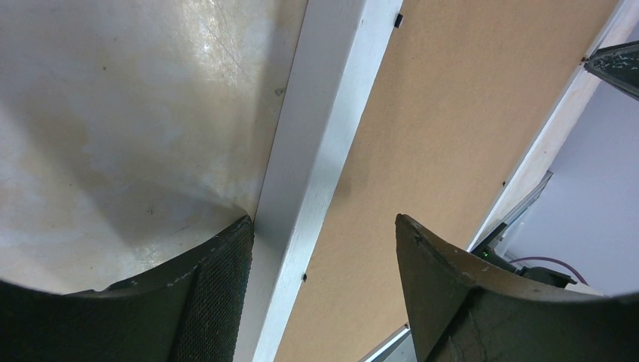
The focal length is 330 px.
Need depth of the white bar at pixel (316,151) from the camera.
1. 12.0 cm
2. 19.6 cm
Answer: 1
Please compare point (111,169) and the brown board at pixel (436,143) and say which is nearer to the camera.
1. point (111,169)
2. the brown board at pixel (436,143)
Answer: 1
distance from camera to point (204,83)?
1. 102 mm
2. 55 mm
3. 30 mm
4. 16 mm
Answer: 1
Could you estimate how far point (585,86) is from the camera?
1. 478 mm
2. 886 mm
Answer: 1
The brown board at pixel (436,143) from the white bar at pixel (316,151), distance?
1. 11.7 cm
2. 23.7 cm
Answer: 1
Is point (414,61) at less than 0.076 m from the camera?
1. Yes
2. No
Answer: 2
